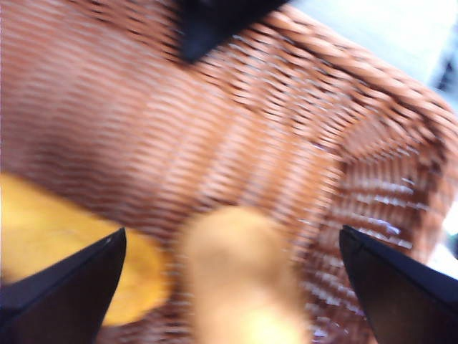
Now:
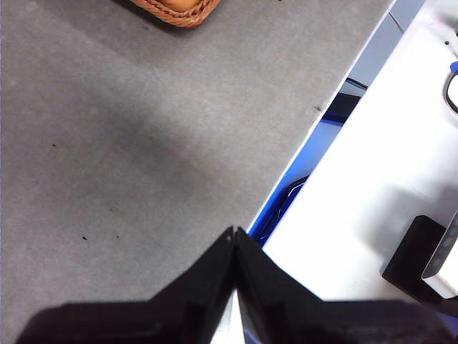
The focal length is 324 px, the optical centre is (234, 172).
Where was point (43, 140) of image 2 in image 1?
out of view
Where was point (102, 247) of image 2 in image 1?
out of view
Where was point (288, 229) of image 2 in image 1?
out of view
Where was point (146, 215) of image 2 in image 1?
out of view
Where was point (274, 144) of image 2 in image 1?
out of view
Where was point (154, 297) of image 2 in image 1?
on the gripper
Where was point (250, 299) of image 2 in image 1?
on the gripper
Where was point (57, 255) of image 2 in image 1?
out of view
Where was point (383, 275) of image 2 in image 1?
out of view
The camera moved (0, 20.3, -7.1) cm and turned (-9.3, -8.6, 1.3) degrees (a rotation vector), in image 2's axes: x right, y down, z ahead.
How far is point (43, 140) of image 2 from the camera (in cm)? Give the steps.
Same point in image 1: out of view, so can't triangulate
Estimated depth: about 40.0 cm
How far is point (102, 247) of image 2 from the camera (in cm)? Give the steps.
Same point in image 1: out of view, so can't triangulate
Estimated depth: about 36.9 cm
